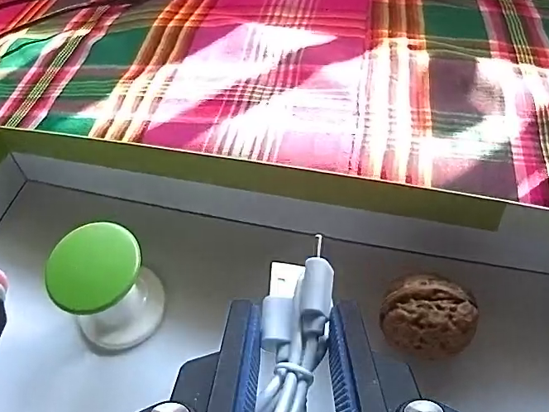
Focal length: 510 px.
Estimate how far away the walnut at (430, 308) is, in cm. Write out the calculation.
Physical span ≈ 2.4 cm
Edge pixels: (418, 359), (438, 277)
Span in pixels = √((438 - 418)² + (359 - 277)²) = 84 px
Depth = focal length × physical span / span in pixels = 510 × 2.4 / 84 = 14.6 cm
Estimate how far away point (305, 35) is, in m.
0.266
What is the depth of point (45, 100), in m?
0.257
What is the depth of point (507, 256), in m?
0.160
